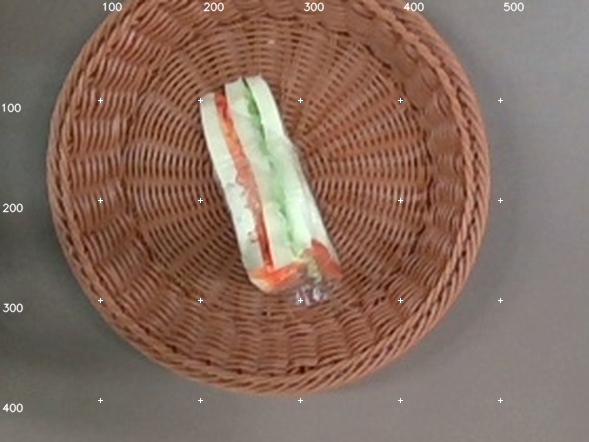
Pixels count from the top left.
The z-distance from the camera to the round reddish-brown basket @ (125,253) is 59.5 cm.
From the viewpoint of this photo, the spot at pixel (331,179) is 57.7 cm away.
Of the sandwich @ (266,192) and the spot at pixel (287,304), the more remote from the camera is the spot at pixel (287,304).
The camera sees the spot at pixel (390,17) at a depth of 51.3 cm.
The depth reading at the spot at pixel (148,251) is 60.5 cm.
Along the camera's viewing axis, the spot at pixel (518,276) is 58.8 cm out.
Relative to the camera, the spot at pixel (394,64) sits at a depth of 55.2 cm.
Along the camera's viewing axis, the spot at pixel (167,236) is 60.3 cm out.
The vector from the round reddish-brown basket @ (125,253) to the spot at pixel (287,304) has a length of 12.0 cm.
